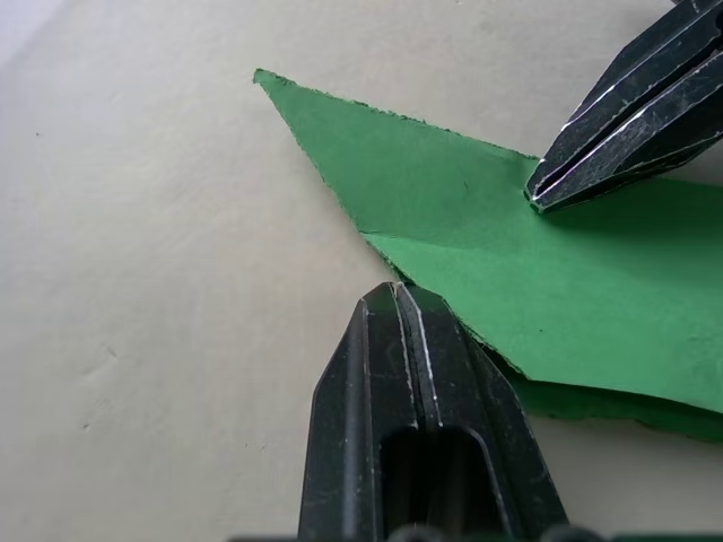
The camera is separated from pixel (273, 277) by 0.11 m.
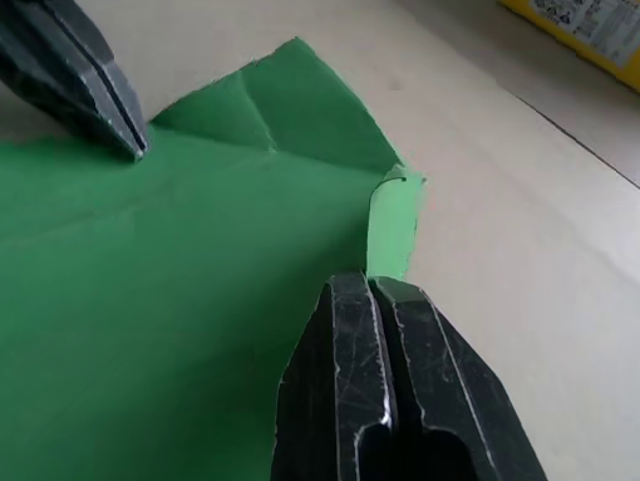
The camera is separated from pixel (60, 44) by 0.15 m.
